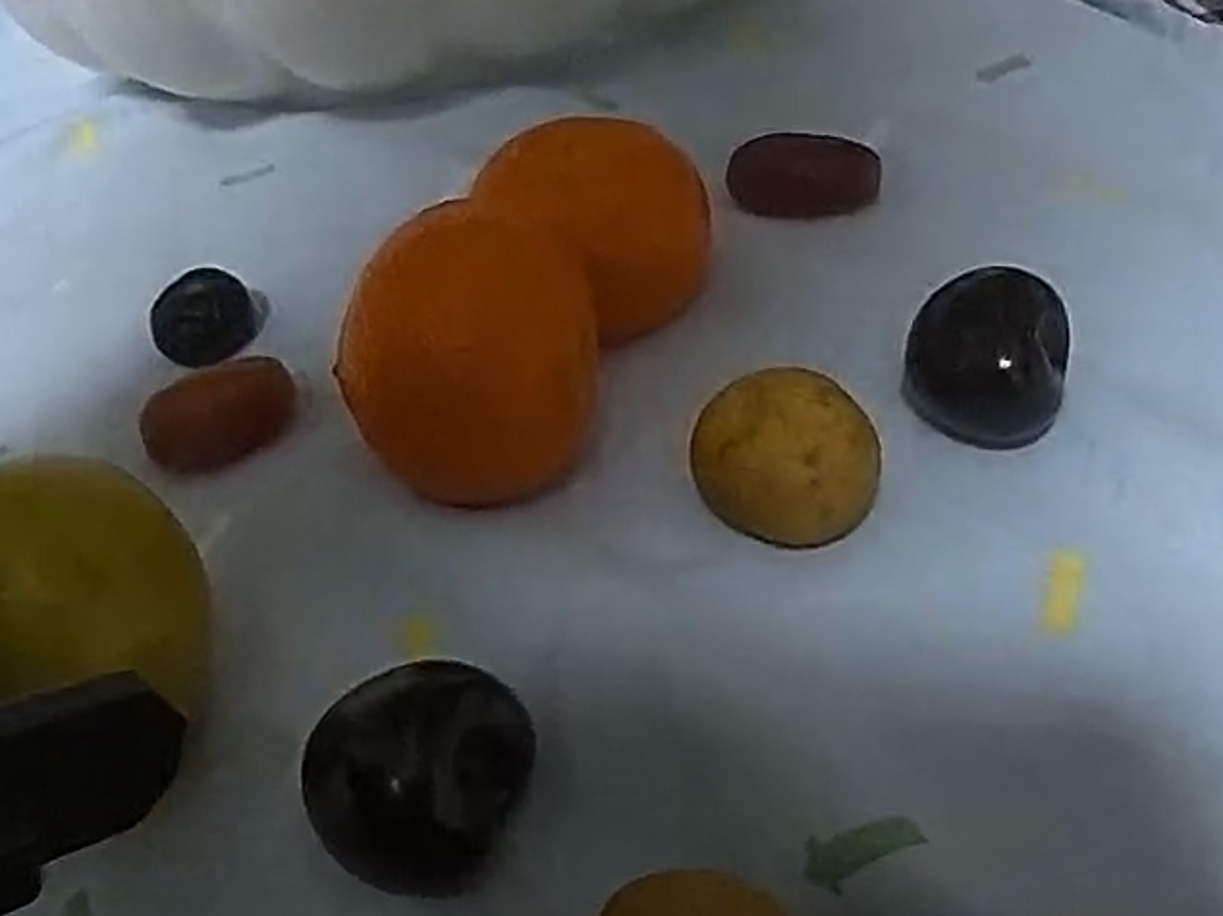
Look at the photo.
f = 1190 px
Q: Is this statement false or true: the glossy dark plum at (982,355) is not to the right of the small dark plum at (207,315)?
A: false
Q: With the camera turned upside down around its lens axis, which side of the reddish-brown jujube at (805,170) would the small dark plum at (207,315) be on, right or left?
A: right
